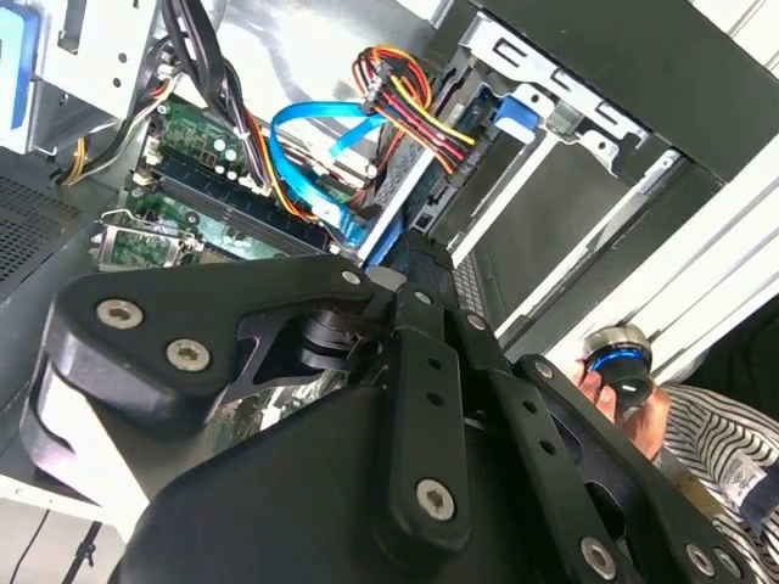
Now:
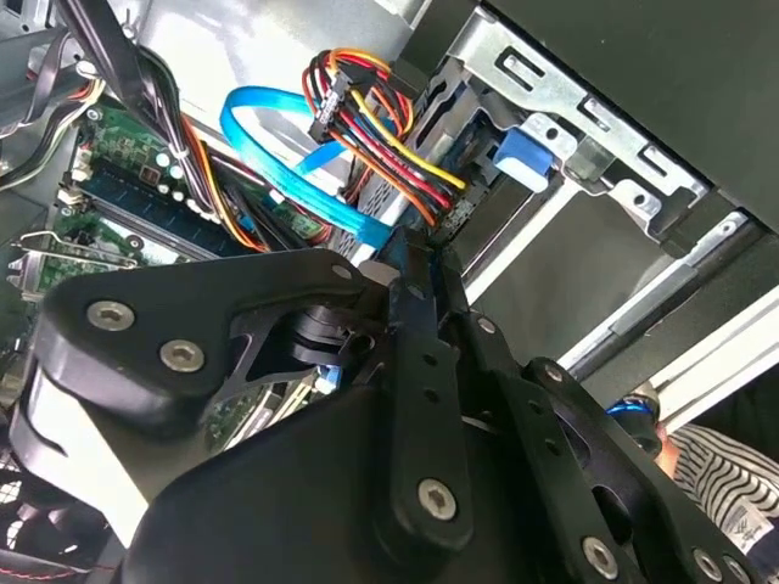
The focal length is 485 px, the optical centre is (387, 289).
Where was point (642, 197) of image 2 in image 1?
[603, 144]
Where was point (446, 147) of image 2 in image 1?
[459, 114]
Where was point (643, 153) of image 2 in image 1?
[599, 109]
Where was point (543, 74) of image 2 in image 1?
[525, 55]
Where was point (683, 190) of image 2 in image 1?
[630, 135]
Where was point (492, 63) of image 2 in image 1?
[490, 50]
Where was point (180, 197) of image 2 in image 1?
[234, 176]
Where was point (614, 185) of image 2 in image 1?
[582, 135]
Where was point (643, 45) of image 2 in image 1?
[590, 33]
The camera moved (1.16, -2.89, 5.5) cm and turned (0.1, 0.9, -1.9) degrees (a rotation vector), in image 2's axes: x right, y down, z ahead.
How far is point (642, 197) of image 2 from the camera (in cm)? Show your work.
In image 1: (603, 144)
Lens distortion: small
Without the rotation = (603, 144) rotated by (-0.1, -0.9, 1.9) degrees = (598, 153)
Parallax in x = 598 - 642 = -44 px
Pixels from centre = 598 - 387 = 211 px
Depth = (focal length · move right - pixels from centre · move ahead) / parallax = (485 · 1.16 - 211 · 5.5) / (-44) = (562.6 - 1160.5) / (-44) = -597.9 / (-44) = 13.6 cm
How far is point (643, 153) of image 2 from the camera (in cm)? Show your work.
In image 1: (599, 109)
Lens distortion: small
Without the rotation = (599, 109) rotated by (-0.1, -0.9, 1.9) degrees = (596, 118)
Parallax in x = 596 - 643 = -47 px
Pixels from centre = 596 - 387 = 209 px
Depth = (focal length · move right - pixels from centre · move ahead) / parallax = (485 · 1.16 - 209 · 5.5) / (-47) = (562.6 - 1149.5) / (-47) = -586.9 / (-47) = 12.5 cm
